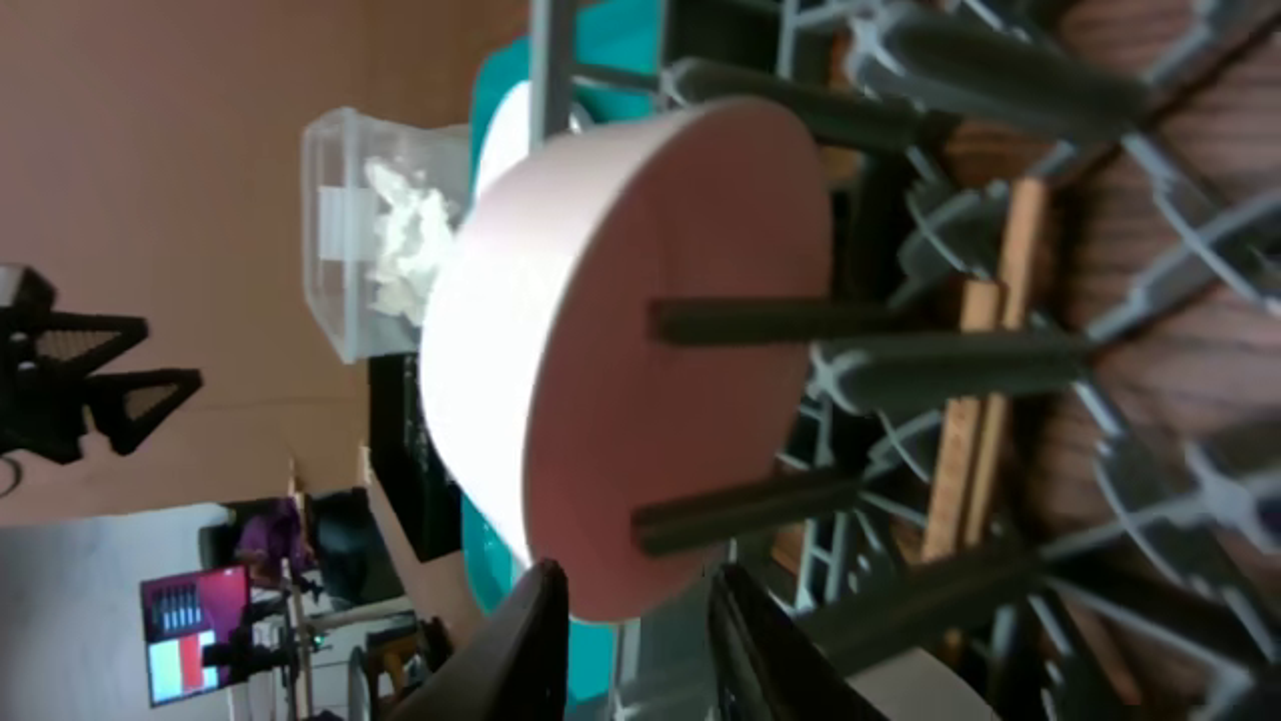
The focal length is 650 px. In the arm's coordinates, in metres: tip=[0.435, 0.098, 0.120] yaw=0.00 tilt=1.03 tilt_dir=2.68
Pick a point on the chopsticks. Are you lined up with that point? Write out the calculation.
Chopsticks: pixel (957, 457)
Going straight down, the gripper lands at: (1038, 488)
Error right in the picture: about -0.008 m
Error up in the picture: about 0.009 m
Picture right, in the arm's axes = (cos(yaw), sin(yaw)) = (cos(0.00), sin(0.00)) = (1.000, 0.000)
Picture up, in the arm's axes = (-sin(yaw), cos(yaw)) = (0.000, 1.000)
Move = error right * picture right + error up * picture up = -0.008 * (1.000, 0.000) + 0.009 * (0.000, 1.000) = (-0.008, 0.009) m
New position = tip + move = (0.435, 0.098) + (-0.008, 0.009) = (0.427, 0.107) m
Length of the move = sqrt((-0.008)^2 + 0.009^2) = 0.012 m
Lined up (within 0.02 m)? 0.012 < 0.02, so yes
